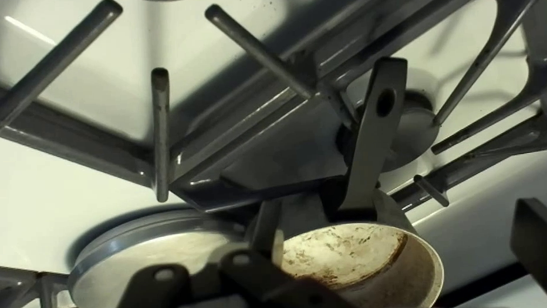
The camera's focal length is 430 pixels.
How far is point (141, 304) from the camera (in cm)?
9.7
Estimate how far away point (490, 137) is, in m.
0.384
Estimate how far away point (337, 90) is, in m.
0.257
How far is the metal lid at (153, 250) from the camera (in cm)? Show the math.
Real size ≈ 12.2 cm
Opposite edges: (70, 293), (216, 218)
Apparent size = √((216 − 70)² + (293 − 218)²) = 164 px
Depth = focal length × real size ÷ apparent size = 430 × 12.2 ÷ 164 = 32.0 cm
